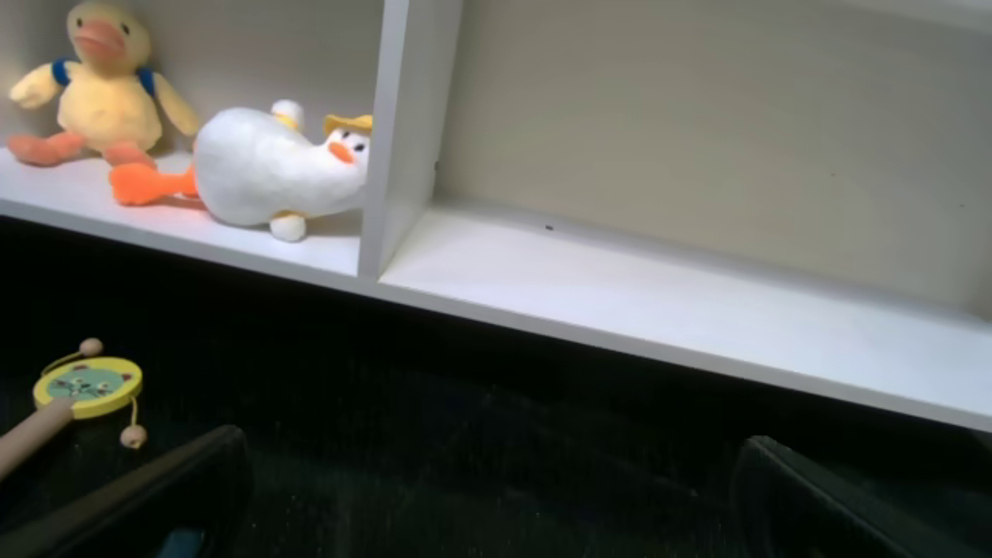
Depth-wise, along the approach, the rattle lies in front of the fingers by 145 millimeters.
The plush duck seen at x=270, y=179 has a depth from the camera of 319 millimeters.
The horizontal offset in the image from the tool tip to the rattle is 231 millimeters to the left.
